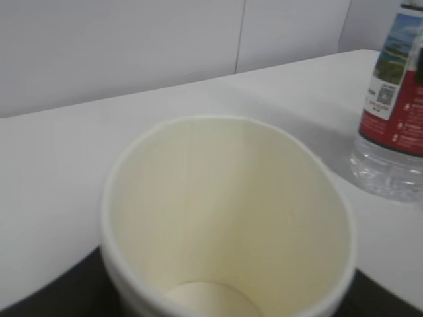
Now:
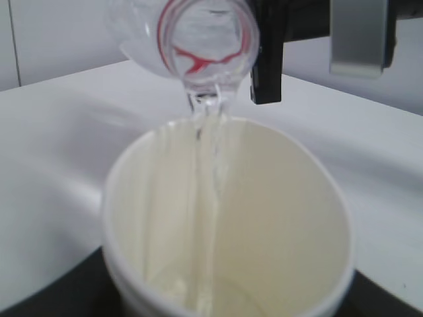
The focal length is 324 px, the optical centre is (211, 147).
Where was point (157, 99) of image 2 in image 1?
[357, 91]
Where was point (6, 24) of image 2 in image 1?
[237, 19]
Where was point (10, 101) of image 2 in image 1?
[235, 83]
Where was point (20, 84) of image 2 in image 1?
[234, 72]
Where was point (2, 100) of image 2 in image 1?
[229, 82]
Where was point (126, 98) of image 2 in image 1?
[327, 88]
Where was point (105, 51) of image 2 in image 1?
[297, 47]
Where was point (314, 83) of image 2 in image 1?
out of view
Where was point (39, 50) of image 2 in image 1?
[252, 43]
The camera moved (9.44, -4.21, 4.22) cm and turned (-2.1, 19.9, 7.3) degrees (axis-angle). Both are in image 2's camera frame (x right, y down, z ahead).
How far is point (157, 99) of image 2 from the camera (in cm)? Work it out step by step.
In image 1: (357, 91)
Lens distortion: small
Without the rotation = (357, 91) rotated by (2.1, -19.9, -7.3) degrees = (228, 74)
Shift in x = 228 - 157 = 71 px
Pixels from centre = 228 - 211 = 17 px
Depth = (focal length * move right - pixels from centre * move ahead) / shift = (324 * 9.44 - 17 * 4.22) / 71 = (3058.56 - 71.74) / 71 = 2986.82 / 71 = 42.1 cm
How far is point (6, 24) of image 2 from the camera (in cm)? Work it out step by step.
In image 1: (237, 19)
Lens distortion: small
Without the rotation = (237, 19) rotated by (2.1, -19.9, -7.3) degrees = (103, 4)
Shift in x = 103 - 6 = 97 px
Pixels from centre = 103 - 211 = -108 px
Depth = (focal length * move right - pixels from centre * move ahead) / shift = (324 * 9.44 - (-108) * 4.22) / 97 = (3058.56 - (-455.76)) / 97 = 3514.32 / 97 = 36.2 cm
